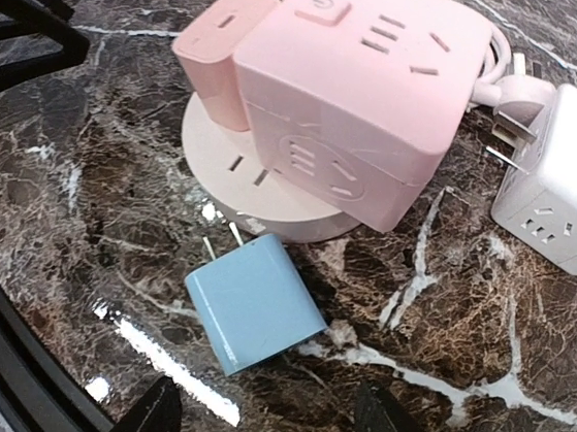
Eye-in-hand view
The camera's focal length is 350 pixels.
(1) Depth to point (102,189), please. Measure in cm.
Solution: 17.8 cm
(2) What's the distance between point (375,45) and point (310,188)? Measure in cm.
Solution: 5.8 cm
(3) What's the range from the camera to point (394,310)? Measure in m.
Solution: 0.143 m
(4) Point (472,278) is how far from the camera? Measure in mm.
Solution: 144 mm
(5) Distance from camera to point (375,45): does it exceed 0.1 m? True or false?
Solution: false
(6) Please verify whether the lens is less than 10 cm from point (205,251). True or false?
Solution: false
